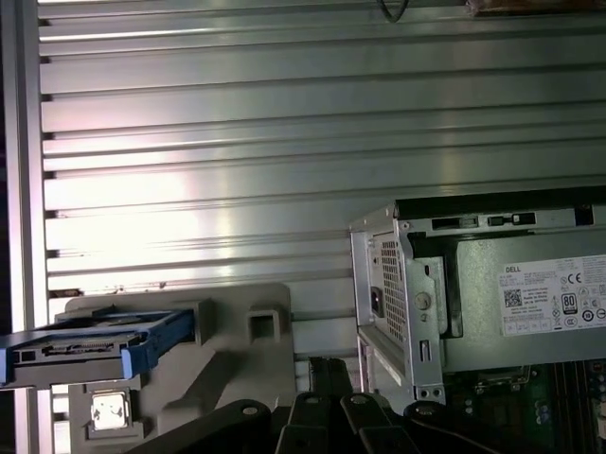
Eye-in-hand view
Q: When you look at this photo, can you tell me which of the two, the disk at [77, 353] or the grey holder at [232, 345], is positioned farther away from the camera that took it?
A: The grey holder
Q: Range to point [500, 294]? A rough figure will do. Don't use digits.
A: Twenty-two centimetres
Q: Pick the farther one: point [103, 81] or point [391, 417].
A: Point [103, 81]
Q: Estimate how far the disk at [77, 353] lies from the grey holder at [232, 345] in the physical scene. A rough figure will do. Don't use digits.
A: Seventeen centimetres
